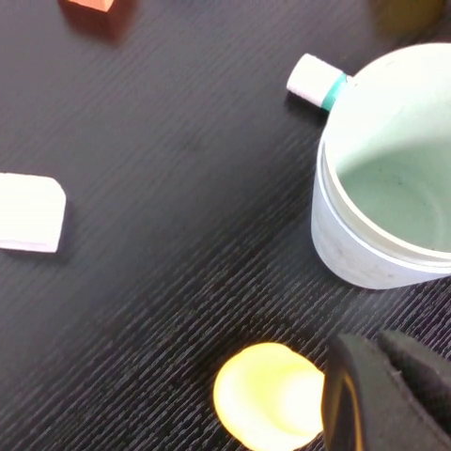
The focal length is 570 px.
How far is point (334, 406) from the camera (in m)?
0.11
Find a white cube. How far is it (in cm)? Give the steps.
Pixel: (22, 218)
Edges: (18, 249), (27, 174)
Apparent size = sqrt((27 - 18)^2 + (249 - 174)^2) = 76 px
Physical size ≈ 4.0 cm
Distance = focal length * physical size / apparent size = 570 * 4.0 / 76 = 30.0 cm
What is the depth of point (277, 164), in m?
0.32
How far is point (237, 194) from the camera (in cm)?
31.3
